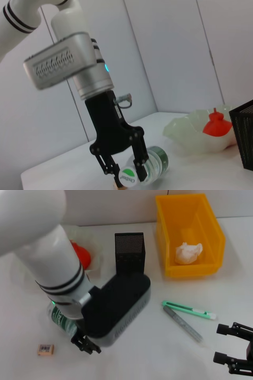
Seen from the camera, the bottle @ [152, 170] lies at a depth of four hundred thirty-one millimetres.
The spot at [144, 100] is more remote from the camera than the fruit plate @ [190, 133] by four hundred thirty-three millimetres.
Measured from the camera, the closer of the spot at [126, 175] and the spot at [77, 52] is the spot at [77, 52].
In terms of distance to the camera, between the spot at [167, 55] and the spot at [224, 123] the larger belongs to the spot at [167, 55].
